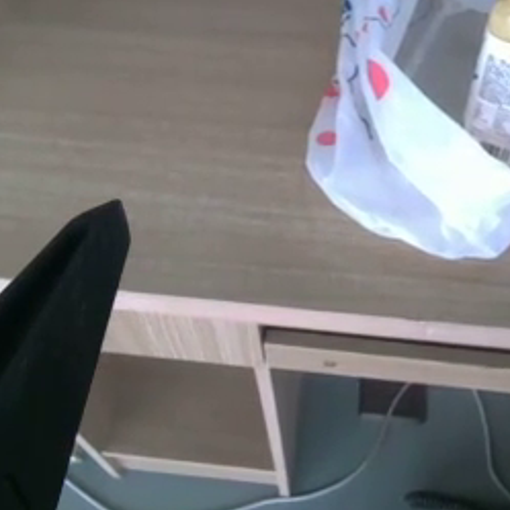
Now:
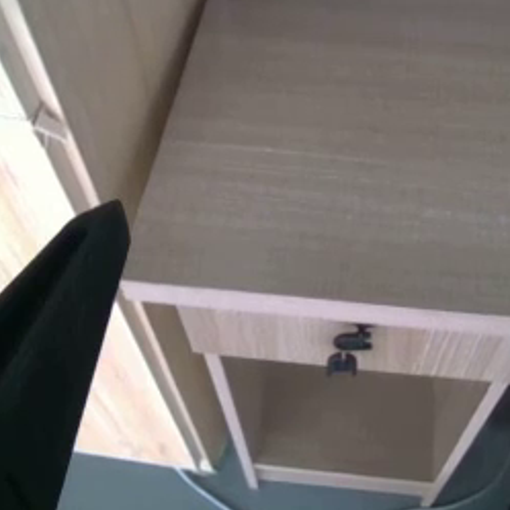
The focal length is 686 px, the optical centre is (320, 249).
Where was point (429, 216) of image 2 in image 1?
[130, 197]
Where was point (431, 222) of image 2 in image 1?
[130, 203]
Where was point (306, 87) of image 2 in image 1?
[48, 72]
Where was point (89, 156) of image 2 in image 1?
out of view
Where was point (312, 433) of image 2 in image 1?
[166, 421]
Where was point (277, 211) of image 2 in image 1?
out of view
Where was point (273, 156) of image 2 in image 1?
out of view
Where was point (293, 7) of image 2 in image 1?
out of view
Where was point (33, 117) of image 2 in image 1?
out of view
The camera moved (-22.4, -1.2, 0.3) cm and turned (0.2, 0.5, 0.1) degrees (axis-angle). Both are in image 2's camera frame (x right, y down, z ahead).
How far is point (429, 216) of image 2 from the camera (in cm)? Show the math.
Same point in image 1: (130, 197)
Lens distortion: small
Without the rotation = (130, 197) rotated by (-0.2, -0.5, -0.1) degrees = (123, 200)
Disparity in x = 123 - 429 = -306 px
Pixels from centre = 123 - 320 = -197 px
Depth = (focal length * move right - pixels from centre * move ahead) / disparity = (686 * (-22.4) - (-197) * 0.3) / (-306) = (-15366.4 - (-59.1)) / (-306) = -15307.3 / (-306) = 50.0 cm
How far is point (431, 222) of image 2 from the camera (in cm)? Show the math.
Same point in image 1: (130, 203)
Lens distortion: small
Without the rotation = (130, 203) rotated by (-0.2, -0.5, -0.1) degrees = (124, 206)
Disparity in x = 124 - 431 = -307 px
Pixels from centre = 124 - 320 = -196 px
Depth = (focal length * move right - pixels from centre * move ahead) / disparity = (686 * (-22.4) - (-196) * 0.3) / (-307) = (-15366.4 - (-58.8)) / (-307) = -15307.6 / (-307) = 49.9 cm
